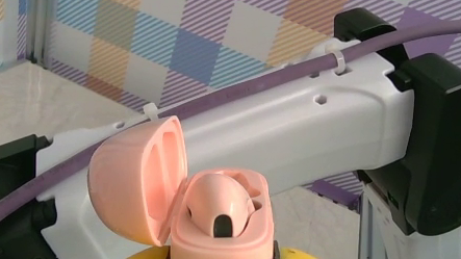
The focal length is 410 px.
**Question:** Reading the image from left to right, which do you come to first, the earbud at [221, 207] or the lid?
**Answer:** The lid

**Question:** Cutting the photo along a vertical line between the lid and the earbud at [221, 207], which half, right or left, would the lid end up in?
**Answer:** Left

